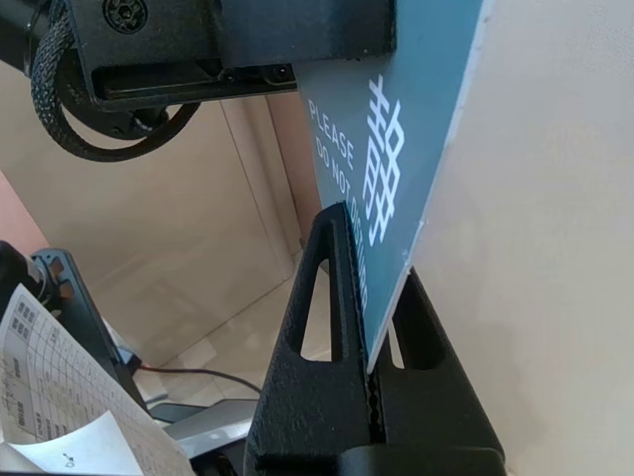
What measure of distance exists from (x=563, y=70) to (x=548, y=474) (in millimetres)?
663

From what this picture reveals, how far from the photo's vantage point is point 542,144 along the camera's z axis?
37.0cm

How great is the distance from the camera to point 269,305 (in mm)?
1136

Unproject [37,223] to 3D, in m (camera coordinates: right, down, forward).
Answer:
(-0.441, -0.023, 0.727)

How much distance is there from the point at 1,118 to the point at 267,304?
2.234ft

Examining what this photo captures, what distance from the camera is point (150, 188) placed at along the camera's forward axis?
2.691 ft

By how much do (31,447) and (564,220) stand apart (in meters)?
0.405

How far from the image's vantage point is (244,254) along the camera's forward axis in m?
1.048

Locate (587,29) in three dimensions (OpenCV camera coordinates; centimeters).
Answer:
(16.5, -12.7, 29.2)

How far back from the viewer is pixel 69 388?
32.0 cm

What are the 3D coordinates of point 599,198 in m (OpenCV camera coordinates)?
(0.212, -0.030, 0.358)

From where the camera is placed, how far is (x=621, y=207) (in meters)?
0.348

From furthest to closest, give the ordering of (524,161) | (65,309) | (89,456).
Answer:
(65,309) → (524,161) → (89,456)

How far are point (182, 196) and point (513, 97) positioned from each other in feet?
2.116

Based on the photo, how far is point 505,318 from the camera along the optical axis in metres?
0.562

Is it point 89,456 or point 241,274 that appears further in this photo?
point 241,274

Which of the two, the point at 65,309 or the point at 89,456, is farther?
the point at 65,309

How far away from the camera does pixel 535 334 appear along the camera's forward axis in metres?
0.532

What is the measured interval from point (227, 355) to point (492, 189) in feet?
2.625

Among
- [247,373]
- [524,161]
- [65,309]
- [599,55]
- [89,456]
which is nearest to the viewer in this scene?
[89,456]

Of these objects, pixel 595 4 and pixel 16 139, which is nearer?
pixel 595 4

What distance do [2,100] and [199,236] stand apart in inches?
16.43

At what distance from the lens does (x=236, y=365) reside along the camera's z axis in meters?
1.061
